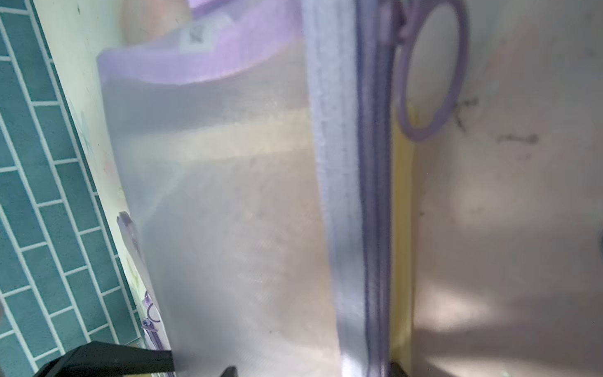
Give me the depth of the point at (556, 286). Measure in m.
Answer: 0.058 meters
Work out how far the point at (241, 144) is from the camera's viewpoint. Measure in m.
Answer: 0.087 meters
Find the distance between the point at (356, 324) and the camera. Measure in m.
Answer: 0.076 meters
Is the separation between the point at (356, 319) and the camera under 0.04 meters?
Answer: No
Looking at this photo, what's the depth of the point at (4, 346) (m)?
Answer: 0.469 meters
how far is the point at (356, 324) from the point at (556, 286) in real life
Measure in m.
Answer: 0.046 meters
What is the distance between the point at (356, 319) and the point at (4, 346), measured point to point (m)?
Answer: 0.703 meters
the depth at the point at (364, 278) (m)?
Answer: 0.072 meters
